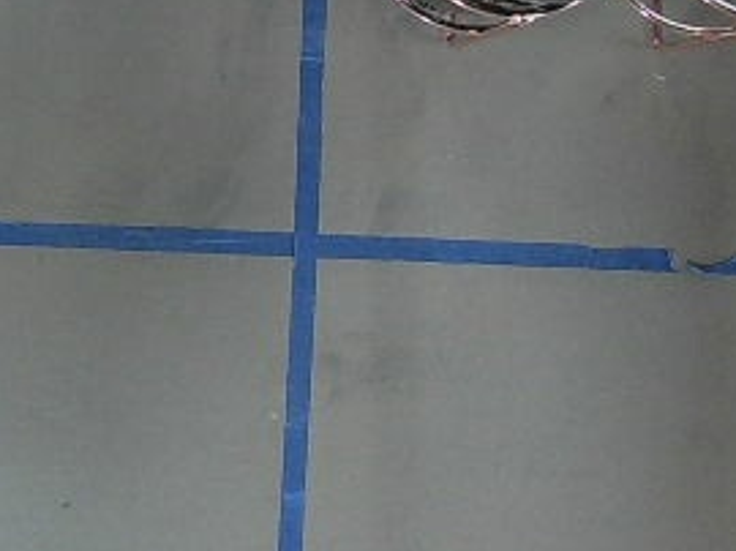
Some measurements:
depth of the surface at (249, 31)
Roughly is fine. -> About 51 centimeters from the camera.
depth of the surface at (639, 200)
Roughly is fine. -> About 54 centimeters from the camera.
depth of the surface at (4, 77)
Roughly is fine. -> About 50 centimeters from the camera.
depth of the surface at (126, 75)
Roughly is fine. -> About 50 centimeters from the camera.
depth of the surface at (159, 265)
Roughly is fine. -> About 51 centimeters from the camera.
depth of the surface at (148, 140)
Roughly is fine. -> About 51 centimeters from the camera.
